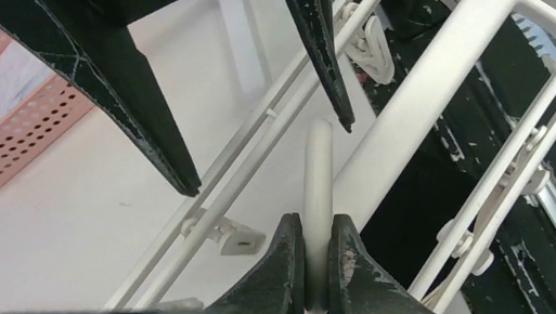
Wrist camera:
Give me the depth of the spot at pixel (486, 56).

~423 mm

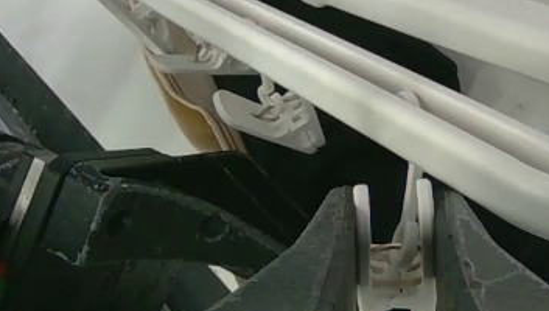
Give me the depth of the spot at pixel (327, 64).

~175 mm

